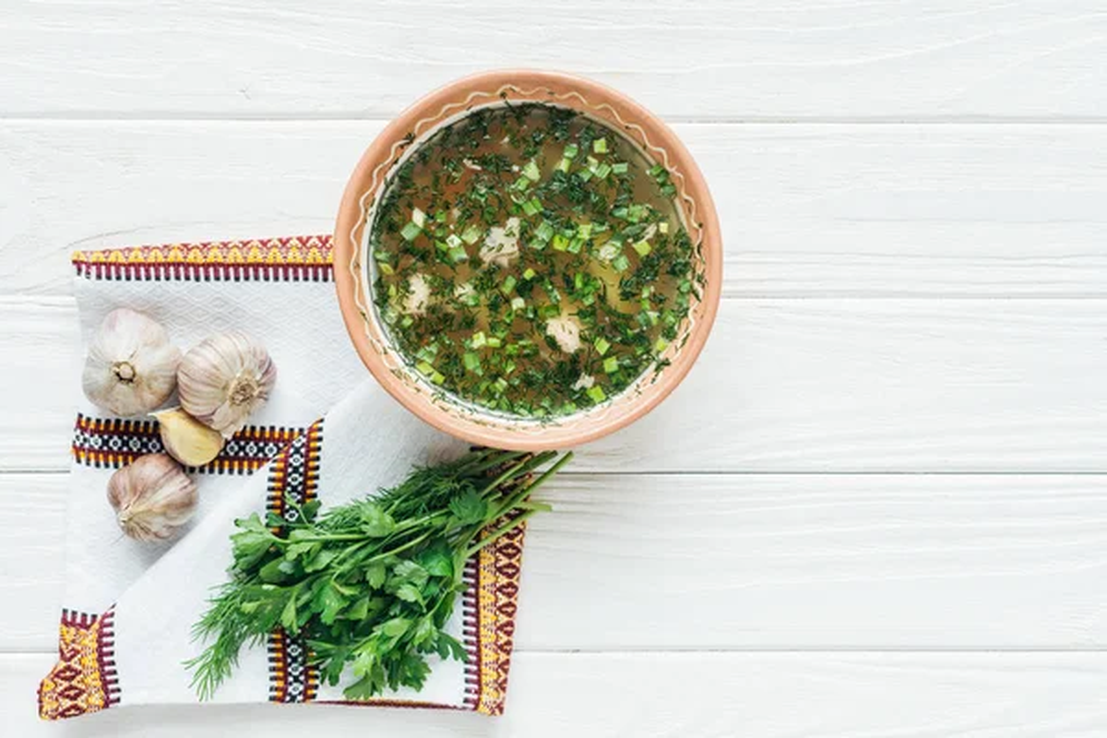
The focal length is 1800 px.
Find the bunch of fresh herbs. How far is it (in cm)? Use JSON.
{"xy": [368, 572], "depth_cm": 91.3}
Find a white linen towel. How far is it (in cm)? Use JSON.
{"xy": [246, 476], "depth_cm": 95.3}
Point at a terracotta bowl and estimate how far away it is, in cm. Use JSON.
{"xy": [360, 262], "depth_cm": 89.6}
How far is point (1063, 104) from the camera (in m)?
0.985
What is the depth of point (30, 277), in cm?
96.8
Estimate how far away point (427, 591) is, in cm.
92.3
